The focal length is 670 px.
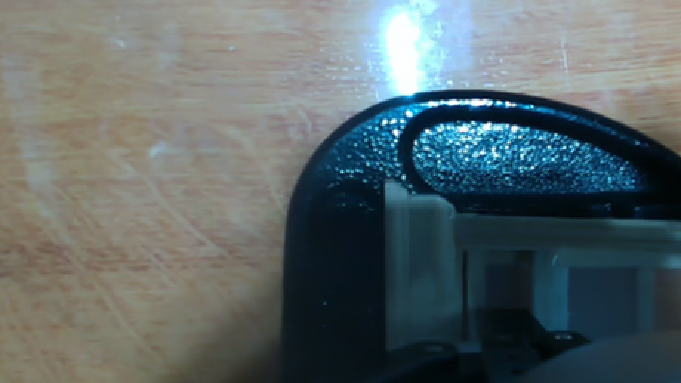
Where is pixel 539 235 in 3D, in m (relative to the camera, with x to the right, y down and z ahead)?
(0.061, 0.014, 0.202)

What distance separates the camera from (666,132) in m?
0.224

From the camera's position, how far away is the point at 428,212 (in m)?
0.200

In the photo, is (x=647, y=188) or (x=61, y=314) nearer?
(x=647, y=188)

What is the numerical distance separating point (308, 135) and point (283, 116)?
0.42 inches

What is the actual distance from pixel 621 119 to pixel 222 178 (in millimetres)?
139

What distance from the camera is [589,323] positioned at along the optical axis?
19.7 cm

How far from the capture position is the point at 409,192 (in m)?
0.214

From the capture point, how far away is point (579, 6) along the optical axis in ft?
0.729

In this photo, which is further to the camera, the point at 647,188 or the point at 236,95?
the point at 236,95

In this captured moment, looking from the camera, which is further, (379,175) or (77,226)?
(77,226)

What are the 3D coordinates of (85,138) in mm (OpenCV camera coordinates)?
(-86, -18, 235)

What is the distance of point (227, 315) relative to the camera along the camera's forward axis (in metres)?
0.239

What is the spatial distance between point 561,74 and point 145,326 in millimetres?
168

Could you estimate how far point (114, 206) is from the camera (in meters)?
0.237

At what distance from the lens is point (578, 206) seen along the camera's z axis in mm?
210

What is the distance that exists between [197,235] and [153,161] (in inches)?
1.16

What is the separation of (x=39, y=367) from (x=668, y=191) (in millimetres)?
219

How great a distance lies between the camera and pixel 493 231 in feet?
0.668

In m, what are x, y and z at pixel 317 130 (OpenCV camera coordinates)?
(-0.008, -0.021, 0.231)

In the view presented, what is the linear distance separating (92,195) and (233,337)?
6.8 cm
